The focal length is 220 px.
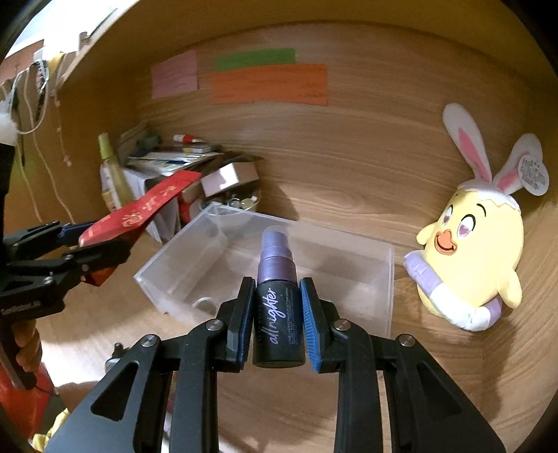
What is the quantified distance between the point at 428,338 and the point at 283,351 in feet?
0.797

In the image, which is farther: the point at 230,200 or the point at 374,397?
the point at 230,200

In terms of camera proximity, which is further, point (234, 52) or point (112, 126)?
point (112, 126)

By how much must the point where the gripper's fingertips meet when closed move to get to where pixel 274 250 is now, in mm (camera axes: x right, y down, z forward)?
(-1, -25, 2)

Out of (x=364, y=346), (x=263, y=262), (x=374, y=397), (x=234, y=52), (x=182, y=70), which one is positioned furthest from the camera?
(x=182, y=70)

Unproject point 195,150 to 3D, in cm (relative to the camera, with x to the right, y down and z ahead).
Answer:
(-14.2, -14.4, 34.9)

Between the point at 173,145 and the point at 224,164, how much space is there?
0.186 meters

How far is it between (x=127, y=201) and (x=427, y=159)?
0.512 m

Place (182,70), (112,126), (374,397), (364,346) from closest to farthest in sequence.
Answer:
1. (374,397)
2. (364,346)
3. (182,70)
4. (112,126)

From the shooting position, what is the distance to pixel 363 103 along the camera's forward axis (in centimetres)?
24.3

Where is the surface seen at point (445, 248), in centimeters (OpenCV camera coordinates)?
(19.7, 2.0, 19.2)

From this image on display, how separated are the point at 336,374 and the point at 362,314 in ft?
0.285

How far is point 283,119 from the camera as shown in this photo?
30.8cm

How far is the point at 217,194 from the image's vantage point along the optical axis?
0.358 metres

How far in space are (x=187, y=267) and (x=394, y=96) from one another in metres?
0.370

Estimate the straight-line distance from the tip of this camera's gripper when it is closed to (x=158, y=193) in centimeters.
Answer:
12.9

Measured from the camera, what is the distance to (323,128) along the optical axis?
0.291 m

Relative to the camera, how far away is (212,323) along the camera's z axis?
0.079 metres

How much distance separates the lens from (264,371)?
0.196m

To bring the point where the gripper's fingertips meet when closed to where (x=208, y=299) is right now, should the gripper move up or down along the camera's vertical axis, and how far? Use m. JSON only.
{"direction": "down", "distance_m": 0.046}

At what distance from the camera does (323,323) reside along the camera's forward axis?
0.264ft

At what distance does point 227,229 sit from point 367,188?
22.9cm

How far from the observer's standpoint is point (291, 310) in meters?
0.100

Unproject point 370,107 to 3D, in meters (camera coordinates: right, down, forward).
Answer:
(0.132, -0.172, 0.241)

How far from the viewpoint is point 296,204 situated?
38.9 centimetres

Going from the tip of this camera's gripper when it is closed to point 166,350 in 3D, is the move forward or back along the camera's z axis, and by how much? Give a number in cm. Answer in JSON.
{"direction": "back", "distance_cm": 6.2}
